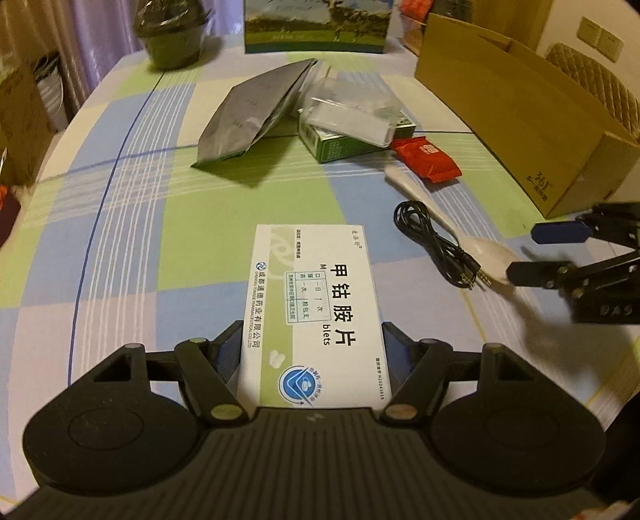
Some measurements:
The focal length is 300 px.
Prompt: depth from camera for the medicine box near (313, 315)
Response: About 145mm.

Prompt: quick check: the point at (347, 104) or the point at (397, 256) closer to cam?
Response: The point at (397, 256).

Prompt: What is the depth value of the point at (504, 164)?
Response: About 307mm.

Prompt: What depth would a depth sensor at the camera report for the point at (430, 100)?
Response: About 385mm.

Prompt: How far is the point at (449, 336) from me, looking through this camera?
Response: About 181mm.

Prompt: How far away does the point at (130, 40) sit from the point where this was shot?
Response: About 892mm.

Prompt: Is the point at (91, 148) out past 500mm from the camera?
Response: No.

